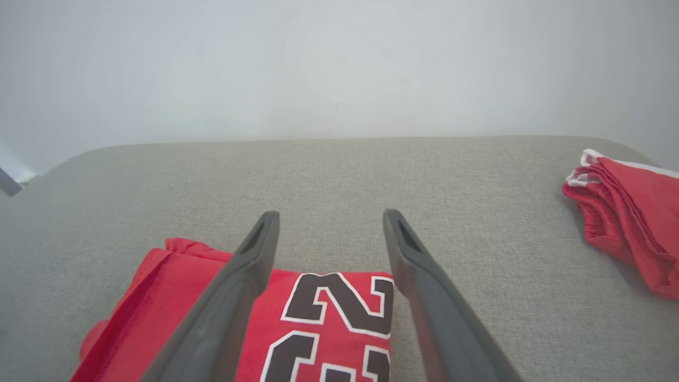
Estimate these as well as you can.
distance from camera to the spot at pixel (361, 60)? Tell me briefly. 0.496 m, roughly.
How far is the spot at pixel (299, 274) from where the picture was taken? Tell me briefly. Depth: 0.208 m.
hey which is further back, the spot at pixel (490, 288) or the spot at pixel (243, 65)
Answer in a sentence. I think the spot at pixel (243, 65).
